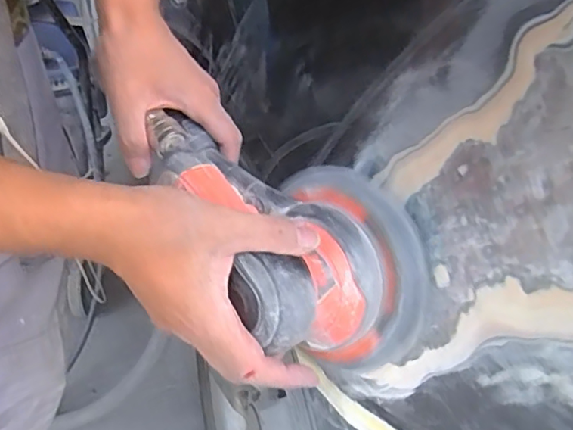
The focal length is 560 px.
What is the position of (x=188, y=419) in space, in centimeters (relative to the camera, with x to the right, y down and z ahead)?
(-19.6, 40.9, 111.7)

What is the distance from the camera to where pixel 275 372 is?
0.33 meters

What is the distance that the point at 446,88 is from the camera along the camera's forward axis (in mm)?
358

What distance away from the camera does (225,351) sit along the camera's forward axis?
0.32 meters

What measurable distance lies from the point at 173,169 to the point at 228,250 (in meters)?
0.08

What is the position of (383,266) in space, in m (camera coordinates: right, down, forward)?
(0.063, 0.034, 0.363)

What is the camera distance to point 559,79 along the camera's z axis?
29.2 cm

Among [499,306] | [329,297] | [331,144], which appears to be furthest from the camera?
[331,144]

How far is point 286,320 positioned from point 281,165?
20.0cm

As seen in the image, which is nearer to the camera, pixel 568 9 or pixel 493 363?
pixel 568 9

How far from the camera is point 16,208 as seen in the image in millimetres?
294

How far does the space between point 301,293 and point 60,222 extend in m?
0.14

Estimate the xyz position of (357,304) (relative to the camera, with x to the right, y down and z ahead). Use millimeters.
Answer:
(45, 57, 354)

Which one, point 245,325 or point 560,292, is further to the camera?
point 245,325

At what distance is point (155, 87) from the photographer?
15.69 inches

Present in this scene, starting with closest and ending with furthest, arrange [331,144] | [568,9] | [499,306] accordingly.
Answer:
[568,9] → [499,306] → [331,144]

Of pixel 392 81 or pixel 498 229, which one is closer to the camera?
pixel 498 229

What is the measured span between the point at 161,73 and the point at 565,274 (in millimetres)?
292

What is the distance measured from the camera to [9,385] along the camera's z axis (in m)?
0.59

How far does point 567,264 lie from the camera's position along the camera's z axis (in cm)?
29.0

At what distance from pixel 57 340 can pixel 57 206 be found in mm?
363

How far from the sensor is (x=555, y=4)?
294mm

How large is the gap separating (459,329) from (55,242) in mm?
241
